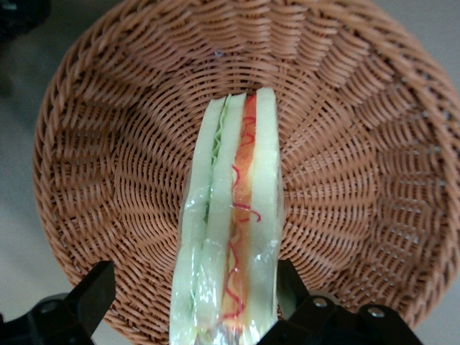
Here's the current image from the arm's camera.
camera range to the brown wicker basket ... 19 cm.
